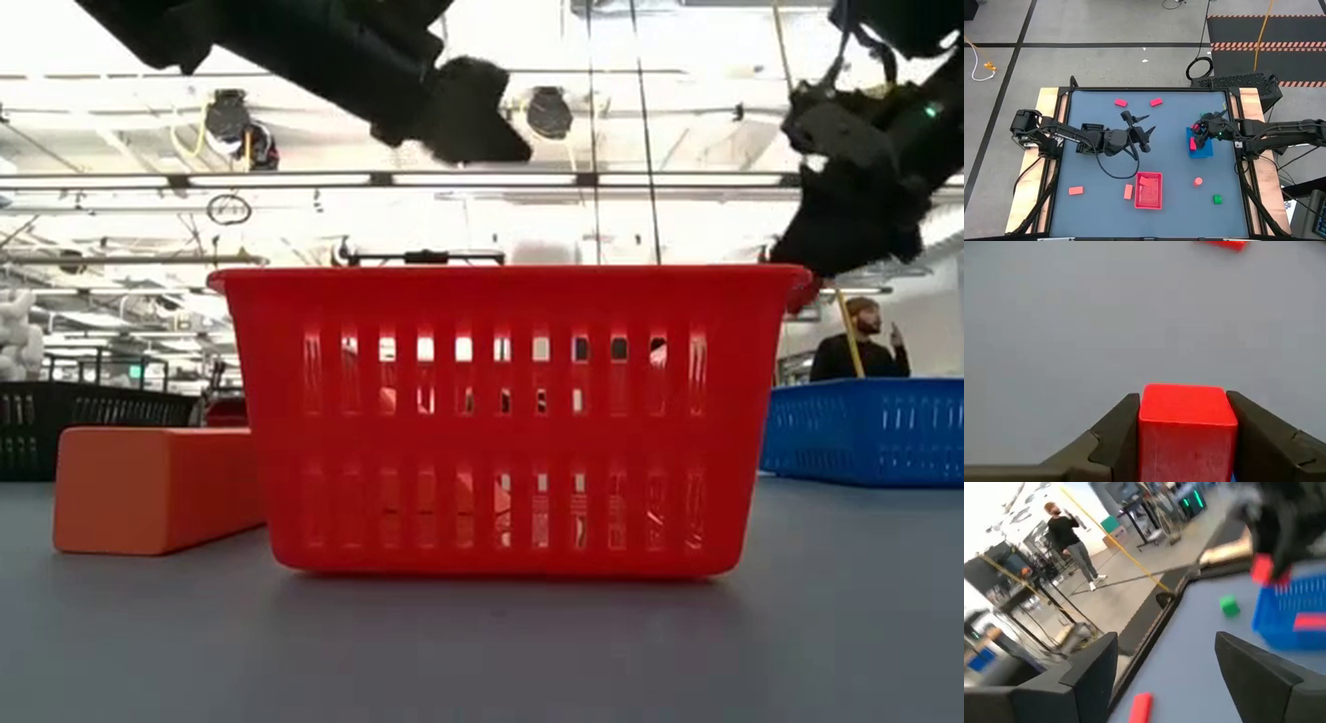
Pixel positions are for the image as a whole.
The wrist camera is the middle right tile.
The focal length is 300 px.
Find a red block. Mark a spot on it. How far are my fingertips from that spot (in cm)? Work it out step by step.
Where the fingertips would meet: at (1179, 404), depth ≈ 10.9 cm
Red block: at (1187, 427), depth ≈ 8.1 cm
Forward = object depth - fingertip depth = 8.1 - 10.9 = -2.8 cm
Right of the fingertips ≈ -0.1 cm
Down from the fingertips ≈ 0.2 cm
Straight-line distance = sqrt(forward^2 + right^2 + down^2) = sqrt((-2.8)^2 + (-0.1)^2 + 0.2^2) = 2.8 cm
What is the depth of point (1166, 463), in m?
0.083
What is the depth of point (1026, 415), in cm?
24.6
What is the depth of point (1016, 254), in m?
0.345
